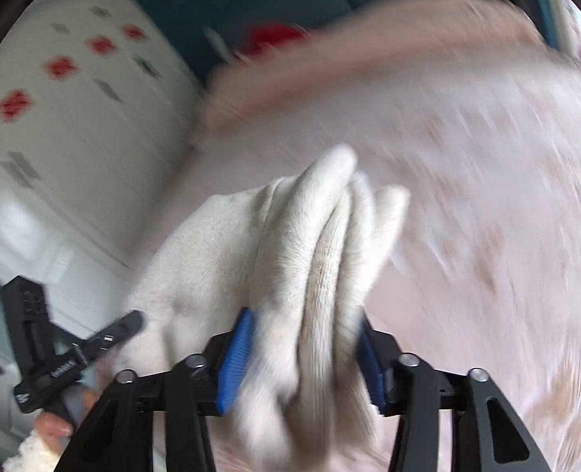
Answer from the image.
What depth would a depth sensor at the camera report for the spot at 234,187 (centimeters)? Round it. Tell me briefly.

The spot at 234,187 sits 57cm from the camera.

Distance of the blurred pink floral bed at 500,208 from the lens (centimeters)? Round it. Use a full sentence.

Judging by eye, the blurred pink floral bed at 500,208 is 22cm from the camera.

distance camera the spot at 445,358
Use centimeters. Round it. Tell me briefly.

The spot at 445,358 sits 17cm from the camera.

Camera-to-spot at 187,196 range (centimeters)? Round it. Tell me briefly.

The depth of the spot at 187,196 is 69cm.

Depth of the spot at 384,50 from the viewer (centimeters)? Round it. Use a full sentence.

The z-distance from the camera to the spot at 384,50 is 67cm.

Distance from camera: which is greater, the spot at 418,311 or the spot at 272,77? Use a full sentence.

Of the spot at 418,311 and the spot at 272,77, the one with the larger depth is the spot at 272,77.

